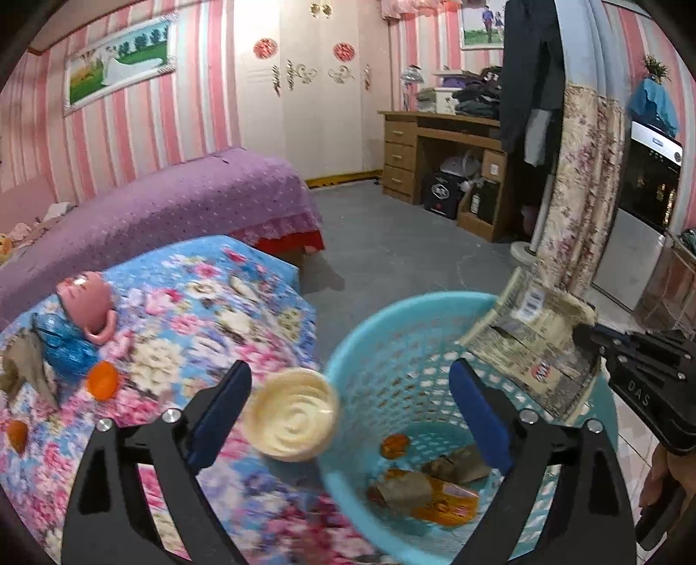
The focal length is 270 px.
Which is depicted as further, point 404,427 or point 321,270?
point 321,270

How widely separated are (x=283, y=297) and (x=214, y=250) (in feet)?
0.40

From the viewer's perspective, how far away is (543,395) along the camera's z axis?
0.14 m

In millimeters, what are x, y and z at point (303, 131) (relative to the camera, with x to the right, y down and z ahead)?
(-405, -1374, 2093)

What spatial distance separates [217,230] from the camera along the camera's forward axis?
0.87 meters

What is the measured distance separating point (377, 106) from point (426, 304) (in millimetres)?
2752

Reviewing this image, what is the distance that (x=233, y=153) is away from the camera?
60.46 inches

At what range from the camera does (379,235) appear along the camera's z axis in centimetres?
154.3

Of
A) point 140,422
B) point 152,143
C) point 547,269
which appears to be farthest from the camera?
point 152,143

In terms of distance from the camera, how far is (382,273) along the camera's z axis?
1215 millimetres

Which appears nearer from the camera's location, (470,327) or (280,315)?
(470,327)

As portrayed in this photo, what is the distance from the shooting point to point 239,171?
2.992 ft

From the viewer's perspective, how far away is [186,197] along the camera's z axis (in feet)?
2.55

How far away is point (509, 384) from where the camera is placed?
0.17 meters

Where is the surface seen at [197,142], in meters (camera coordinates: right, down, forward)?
(-1.534, -1.448, 2.117)

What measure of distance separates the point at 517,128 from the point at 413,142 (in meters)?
0.91

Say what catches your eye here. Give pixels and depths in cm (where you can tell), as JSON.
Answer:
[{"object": "blue crinkled wrapper", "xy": [65, 348]}, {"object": "cream paper cup", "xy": [296, 417], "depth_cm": 14.4}, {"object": "purple bed", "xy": [152, 208], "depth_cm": 73.4}, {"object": "floral tablecloth", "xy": [195, 304], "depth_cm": 25.0}, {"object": "pink cup", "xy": [87, 304]}, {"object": "teal plastic basket", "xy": [392, 322], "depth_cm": 23.7}]

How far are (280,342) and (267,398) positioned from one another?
11.5 cm
